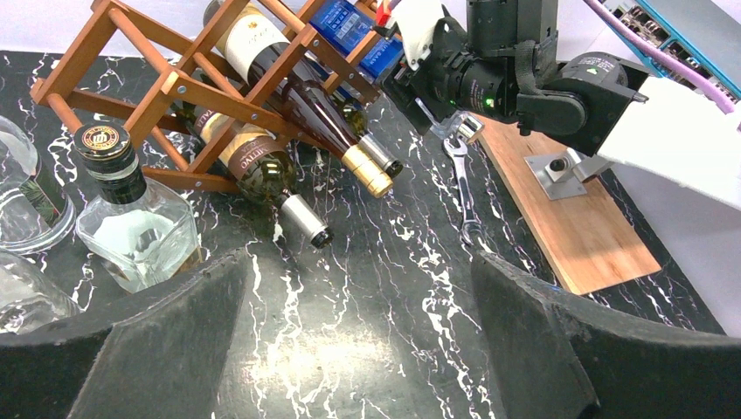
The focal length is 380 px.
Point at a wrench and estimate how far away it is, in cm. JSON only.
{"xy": [456, 152], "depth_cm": 70.1}
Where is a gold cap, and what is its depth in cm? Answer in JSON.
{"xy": [358, 161], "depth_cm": 43.4}
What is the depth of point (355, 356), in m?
0.467
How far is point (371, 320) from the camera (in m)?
0.497
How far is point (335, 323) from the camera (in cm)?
48.3
